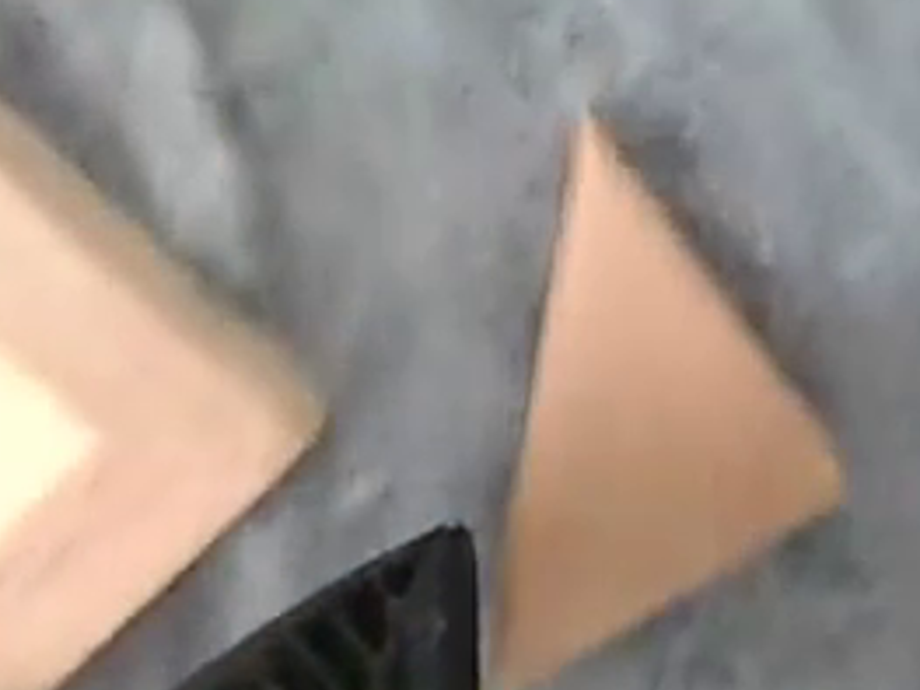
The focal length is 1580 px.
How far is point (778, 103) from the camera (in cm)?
11.9
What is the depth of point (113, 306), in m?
0.11
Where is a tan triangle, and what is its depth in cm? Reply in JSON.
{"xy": [673, 457], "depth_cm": 12.0}
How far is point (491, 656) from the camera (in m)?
0.13
